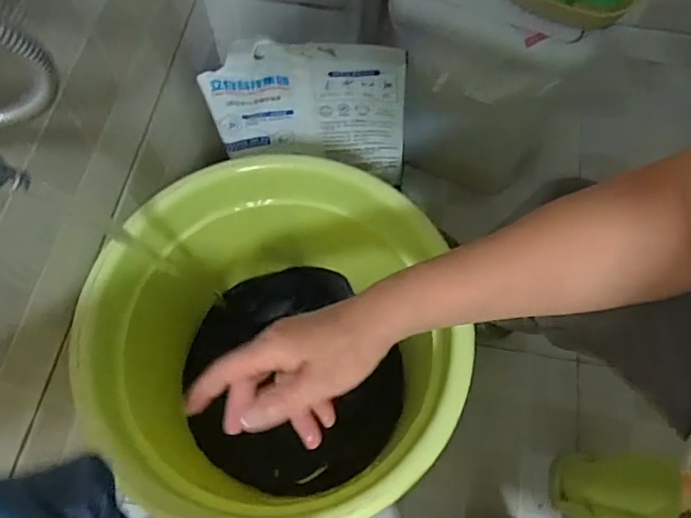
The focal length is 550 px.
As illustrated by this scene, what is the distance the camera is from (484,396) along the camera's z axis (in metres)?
0.829

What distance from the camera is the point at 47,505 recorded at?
0.229 meters

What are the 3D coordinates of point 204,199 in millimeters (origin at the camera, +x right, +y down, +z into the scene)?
(-152, -64, 596)

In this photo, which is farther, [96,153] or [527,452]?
[527,452]

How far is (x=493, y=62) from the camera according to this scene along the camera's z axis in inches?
26.27

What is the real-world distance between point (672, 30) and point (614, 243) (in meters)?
0.923

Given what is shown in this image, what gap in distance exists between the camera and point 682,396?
45.0 cm

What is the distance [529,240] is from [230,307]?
43.1cm

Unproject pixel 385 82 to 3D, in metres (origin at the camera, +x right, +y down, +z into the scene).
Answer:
(0.052, -0.230, 0.721)

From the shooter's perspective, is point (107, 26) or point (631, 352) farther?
point (107, 26)

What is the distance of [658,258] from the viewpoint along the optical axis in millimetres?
347

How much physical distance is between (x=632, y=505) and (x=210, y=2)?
2.611 ft

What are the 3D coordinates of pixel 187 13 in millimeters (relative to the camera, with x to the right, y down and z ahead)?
(-207, -322, 725)

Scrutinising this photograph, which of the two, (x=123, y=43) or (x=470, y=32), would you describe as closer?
(x=123, y=43)

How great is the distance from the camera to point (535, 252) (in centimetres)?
35.8

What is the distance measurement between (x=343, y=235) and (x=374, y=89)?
21.6cm

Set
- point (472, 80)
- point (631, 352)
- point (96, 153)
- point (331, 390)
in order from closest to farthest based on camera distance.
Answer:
point (331, 390) → point (631, 352) → point (96, 153) → point (472, 80)

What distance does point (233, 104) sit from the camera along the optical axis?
75.5 centimetres

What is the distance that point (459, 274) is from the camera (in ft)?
1.203

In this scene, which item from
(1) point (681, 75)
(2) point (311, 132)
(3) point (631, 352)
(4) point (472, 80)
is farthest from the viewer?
(1) point (681, 75)

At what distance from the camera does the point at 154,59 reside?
645 millimetres

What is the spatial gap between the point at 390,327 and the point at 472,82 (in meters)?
0.438

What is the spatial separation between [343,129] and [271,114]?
0.105m
